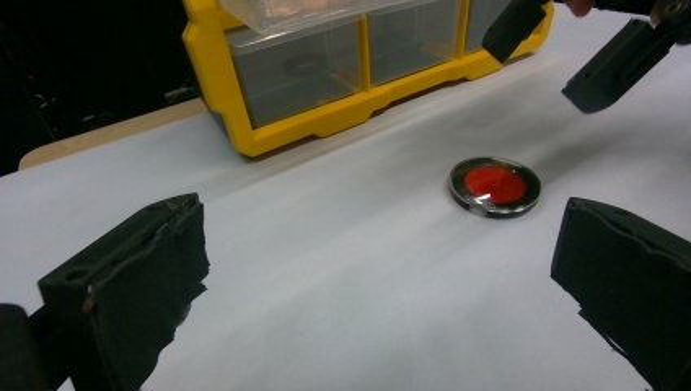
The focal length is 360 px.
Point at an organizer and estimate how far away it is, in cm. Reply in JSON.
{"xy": [295, 85], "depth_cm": 30.0}
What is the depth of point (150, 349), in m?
0.070
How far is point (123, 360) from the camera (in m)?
0.063
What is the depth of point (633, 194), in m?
0.241
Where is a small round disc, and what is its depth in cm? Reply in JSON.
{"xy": [496, 184], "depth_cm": 24.8}
